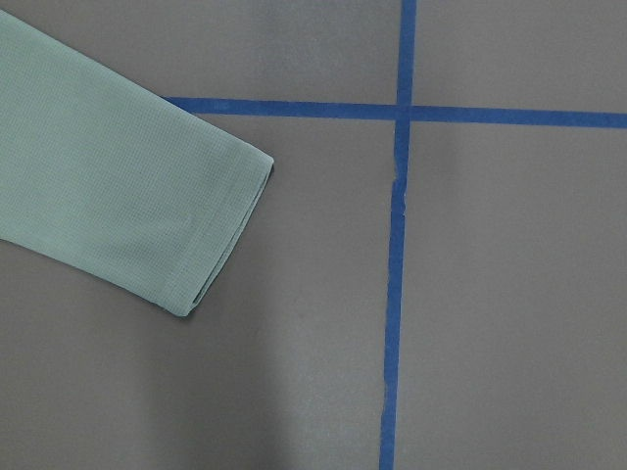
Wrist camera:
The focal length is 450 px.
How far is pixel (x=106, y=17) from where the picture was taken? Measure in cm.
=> 29.7
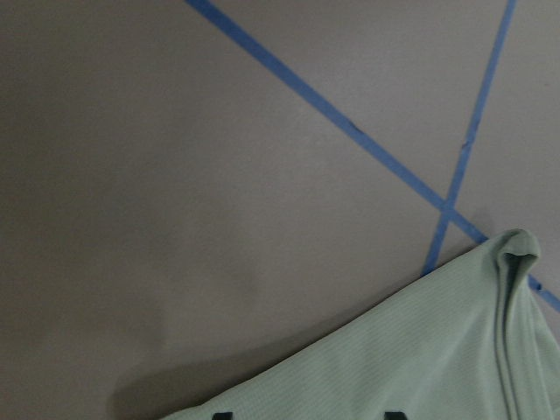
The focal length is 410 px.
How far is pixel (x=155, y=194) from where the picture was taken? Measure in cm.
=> 19.4
